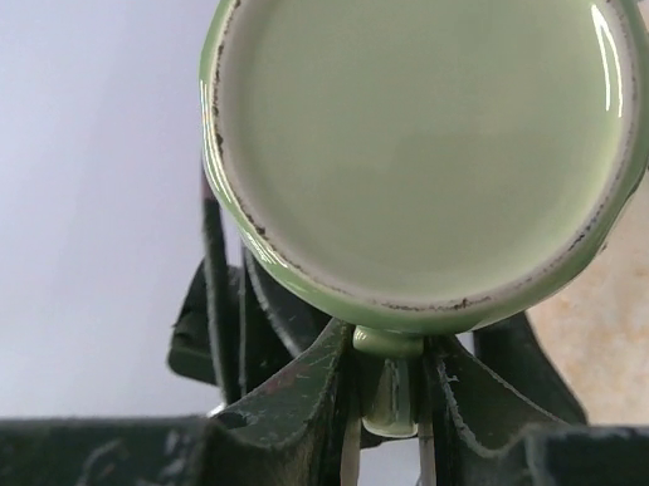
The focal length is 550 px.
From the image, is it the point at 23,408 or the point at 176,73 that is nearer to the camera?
the point at 176,73

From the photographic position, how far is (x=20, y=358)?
770 millimetres

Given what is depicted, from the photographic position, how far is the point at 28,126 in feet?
2.341

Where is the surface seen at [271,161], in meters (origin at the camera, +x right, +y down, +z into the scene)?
(-0.009, -0.014, 0.099)

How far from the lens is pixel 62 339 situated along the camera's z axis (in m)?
0.768

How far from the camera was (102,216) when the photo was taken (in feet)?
2.425

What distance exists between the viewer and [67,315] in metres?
0.762

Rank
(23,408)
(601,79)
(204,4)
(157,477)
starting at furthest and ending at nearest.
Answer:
(23,408)
(204,4)
(601,79)
(157,477)

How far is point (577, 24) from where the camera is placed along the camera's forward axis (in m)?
0.091

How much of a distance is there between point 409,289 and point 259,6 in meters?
0.057

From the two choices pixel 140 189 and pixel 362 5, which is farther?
pixel 140 189

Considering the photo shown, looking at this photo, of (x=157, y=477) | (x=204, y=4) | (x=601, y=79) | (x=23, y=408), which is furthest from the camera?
(x=23, y=408)

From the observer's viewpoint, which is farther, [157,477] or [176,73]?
[176,73]

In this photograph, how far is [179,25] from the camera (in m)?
0.698

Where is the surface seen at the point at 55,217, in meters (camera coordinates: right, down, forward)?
(-0.331, -0.032, 0.737)

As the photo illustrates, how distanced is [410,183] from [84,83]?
2.321ft

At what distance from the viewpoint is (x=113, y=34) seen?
696 mm

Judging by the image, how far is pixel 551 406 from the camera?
0.179 metres

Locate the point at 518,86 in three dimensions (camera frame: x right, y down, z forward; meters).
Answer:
(0.035, -0.028, 0.093)

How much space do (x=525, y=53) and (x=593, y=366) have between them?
1.624ft

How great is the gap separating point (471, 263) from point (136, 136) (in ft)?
2.285

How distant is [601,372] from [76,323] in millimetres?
647
